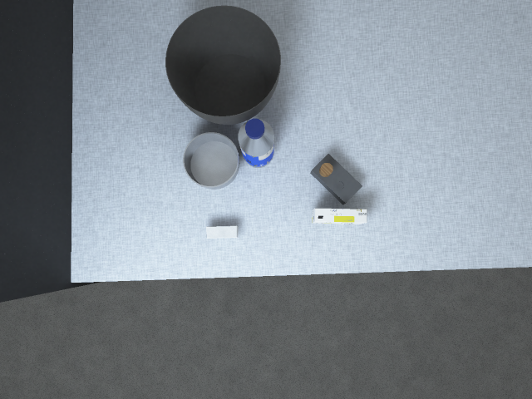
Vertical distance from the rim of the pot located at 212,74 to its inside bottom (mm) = 135
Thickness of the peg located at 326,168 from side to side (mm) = 23
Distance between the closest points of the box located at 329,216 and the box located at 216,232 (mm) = 141
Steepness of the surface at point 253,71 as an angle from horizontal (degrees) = 0
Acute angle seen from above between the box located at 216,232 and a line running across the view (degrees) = 2
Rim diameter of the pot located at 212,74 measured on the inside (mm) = 192
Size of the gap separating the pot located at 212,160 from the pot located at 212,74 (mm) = 16
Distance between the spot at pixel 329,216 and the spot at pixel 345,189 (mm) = 69
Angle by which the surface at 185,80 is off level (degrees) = 74
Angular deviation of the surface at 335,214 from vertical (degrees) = 90
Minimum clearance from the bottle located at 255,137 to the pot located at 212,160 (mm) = 7
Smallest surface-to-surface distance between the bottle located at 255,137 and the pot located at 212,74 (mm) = 12
